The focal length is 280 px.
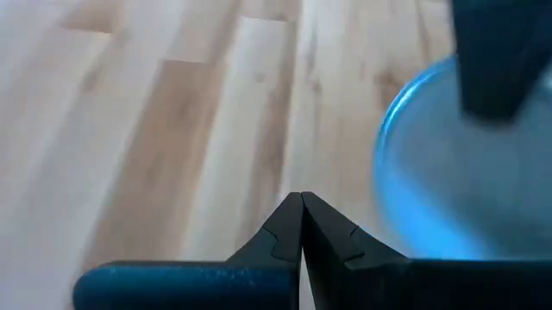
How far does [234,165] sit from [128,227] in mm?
61

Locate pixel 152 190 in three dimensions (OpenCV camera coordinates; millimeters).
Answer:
(-66, 18, 147)

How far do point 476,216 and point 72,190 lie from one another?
8.41 inches

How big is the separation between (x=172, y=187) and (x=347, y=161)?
96mm

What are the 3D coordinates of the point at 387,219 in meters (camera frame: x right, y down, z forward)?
(0.057, 0.032, 0.145)

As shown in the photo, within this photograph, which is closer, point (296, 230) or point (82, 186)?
point (296, 230)

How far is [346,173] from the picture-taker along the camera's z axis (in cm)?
15.4

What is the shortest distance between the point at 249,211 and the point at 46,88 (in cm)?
15.3

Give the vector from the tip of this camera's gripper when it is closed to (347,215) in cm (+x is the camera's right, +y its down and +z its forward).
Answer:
(2.5, 1.1, 3.4)

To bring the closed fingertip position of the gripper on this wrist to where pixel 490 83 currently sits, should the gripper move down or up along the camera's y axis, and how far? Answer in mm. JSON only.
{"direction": "up", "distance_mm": 44}

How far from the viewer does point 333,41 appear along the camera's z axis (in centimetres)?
19.9

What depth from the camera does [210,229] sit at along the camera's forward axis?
139 millimetres

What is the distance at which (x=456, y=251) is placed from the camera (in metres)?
0.14

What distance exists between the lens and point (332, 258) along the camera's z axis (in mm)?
66

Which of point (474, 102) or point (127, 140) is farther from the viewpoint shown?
point (127, 140)

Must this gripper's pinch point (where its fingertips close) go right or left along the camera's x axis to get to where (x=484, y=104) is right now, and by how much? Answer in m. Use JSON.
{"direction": "right", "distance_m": 0.062}

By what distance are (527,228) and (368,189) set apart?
8.3 centimetres

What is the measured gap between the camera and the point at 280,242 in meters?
0.07

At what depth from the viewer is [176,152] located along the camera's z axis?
0.16 metres

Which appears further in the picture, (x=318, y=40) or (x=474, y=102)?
(x=318, y=40)

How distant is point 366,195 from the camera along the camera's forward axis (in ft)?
0.49

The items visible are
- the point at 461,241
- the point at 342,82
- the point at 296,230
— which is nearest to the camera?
the point at 296,230

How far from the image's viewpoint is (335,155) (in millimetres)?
159

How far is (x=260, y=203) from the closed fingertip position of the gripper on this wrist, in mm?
41

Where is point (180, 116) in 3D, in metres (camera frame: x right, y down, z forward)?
(-0.058, -0.025, 0.167)

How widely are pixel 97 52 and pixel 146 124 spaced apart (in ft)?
0.24

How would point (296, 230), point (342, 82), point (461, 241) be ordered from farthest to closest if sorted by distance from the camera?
point (342, 82) → point (461, 241) → point (296, 230)
